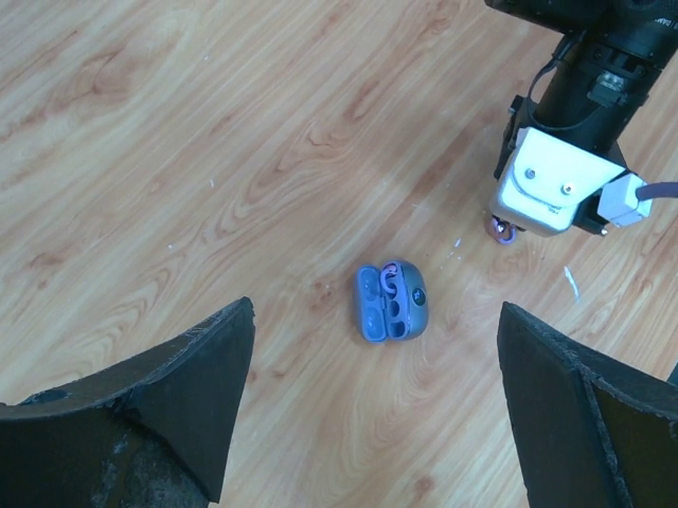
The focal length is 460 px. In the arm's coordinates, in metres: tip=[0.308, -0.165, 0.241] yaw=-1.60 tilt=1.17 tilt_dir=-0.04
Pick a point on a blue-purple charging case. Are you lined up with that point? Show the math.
Blue-purple charging case: pixel (392, 314)
Spot straight below the gripper: (365, 357)
Offset right in the picture ≈ 0.021 m
Offset up in the picture ≈ 0.032 m
Picture right, in the arm's axes = (cos(yaw), sin(yaw)) = (cos(-1.60), sin(-1.60)) = (-0.029, -1.000)
Picture up, in the arm's axes = (-sin(yaw), cos(yaw)) = (1.000, -0.029)
Move = offset right · picture right + offset up · picture up = 0.021 · (-0.029, -1.000) + 0.032 · (1.000, -0.029) = (0.031, -0.022) m
New position = tip + move = (0.308, -0.165) + (0.031, -0.022) = (0.339, -0.187) m
Length of the move = √(0.031² + (-0.022)²) = 0.038 m
Lined up (within 0.02 m)? 0.038 ≥ 0.02, so no
